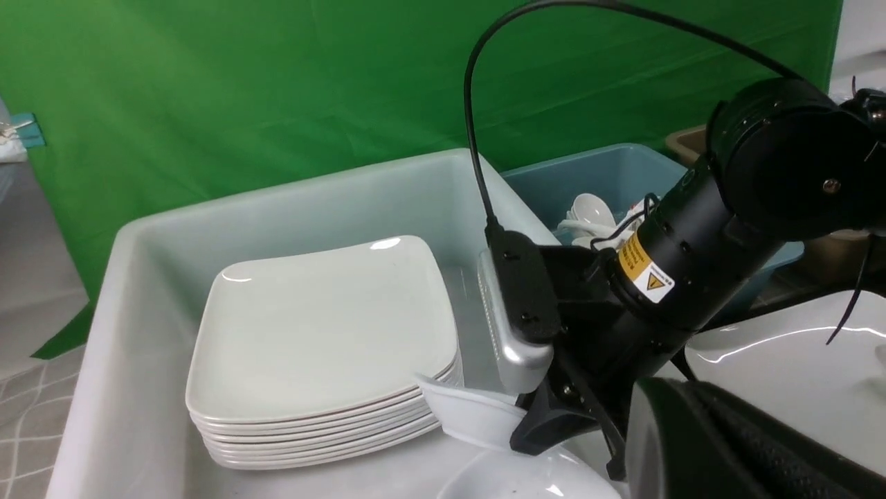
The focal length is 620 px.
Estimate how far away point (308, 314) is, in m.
0.629
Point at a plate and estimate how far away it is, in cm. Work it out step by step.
Position in the image: (321, 317)
Endpoints: (194, 353), (452, 311)
Apparent size = √((452 − 194)² + (353 − 311)²) = 261 px
True size ≈ 24.3 cm
Depth = focal length × true size ÷ apparent size = 620 × 24.3 ÷ 261 = 57.7 cm
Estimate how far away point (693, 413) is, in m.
0.098
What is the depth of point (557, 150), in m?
0.837
